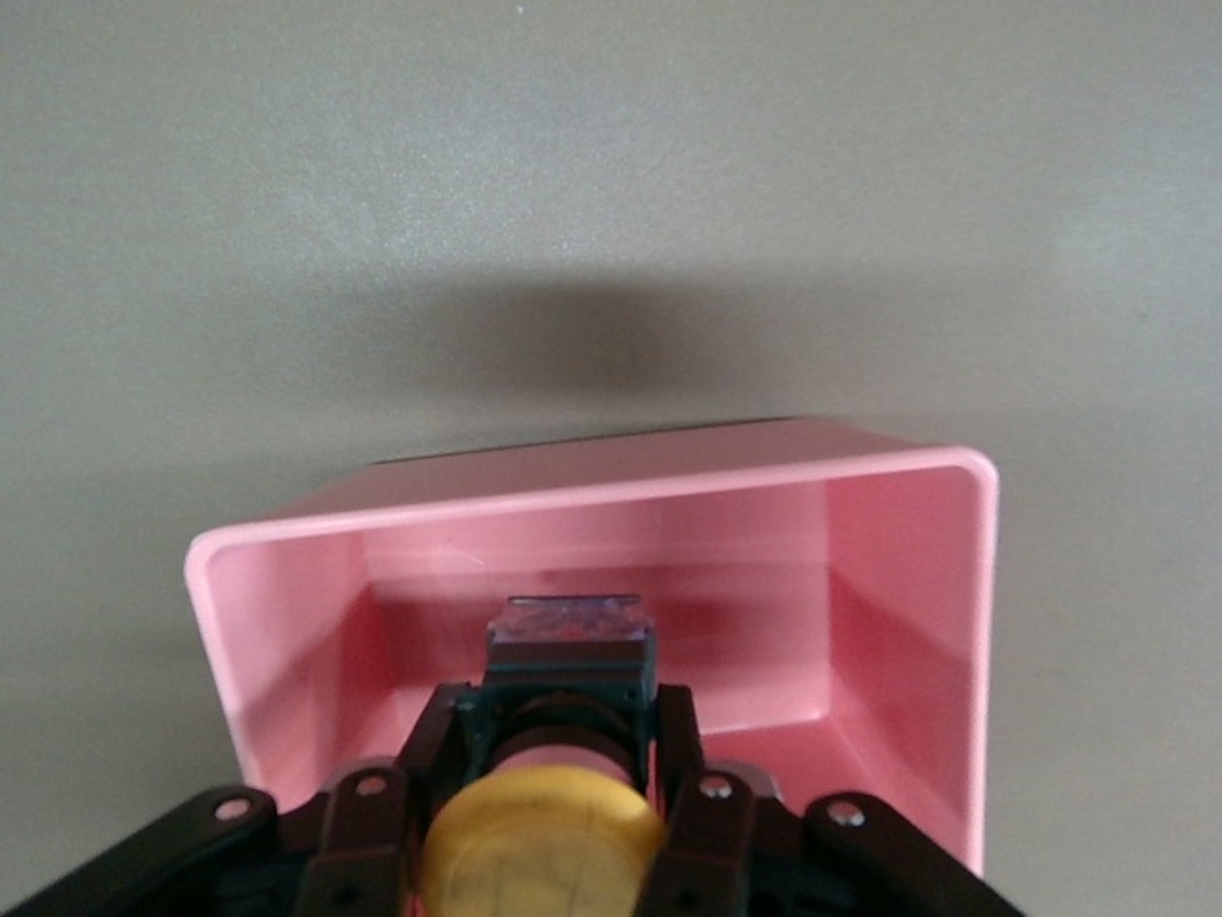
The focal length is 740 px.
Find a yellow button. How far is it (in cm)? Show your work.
Location: (539, 853)
Opposite edges: (426, 839), (663, 839)
Span in pixels = 663 - 426 = 237 px
Real span ~ 3.4 cm
Depth = focal length * real span / span in pixels = 740 * 3.4 / 237 = 10.6 cm
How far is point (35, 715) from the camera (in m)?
0.205
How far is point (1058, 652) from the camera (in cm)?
22.6
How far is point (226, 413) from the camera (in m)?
0.190
